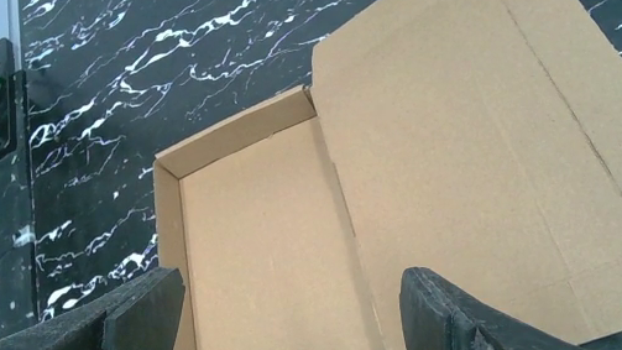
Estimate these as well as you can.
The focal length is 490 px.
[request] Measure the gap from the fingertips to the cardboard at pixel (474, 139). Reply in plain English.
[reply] Distance from the fingertips to the cardboard at pixel (474, 139): 0.162 metres.
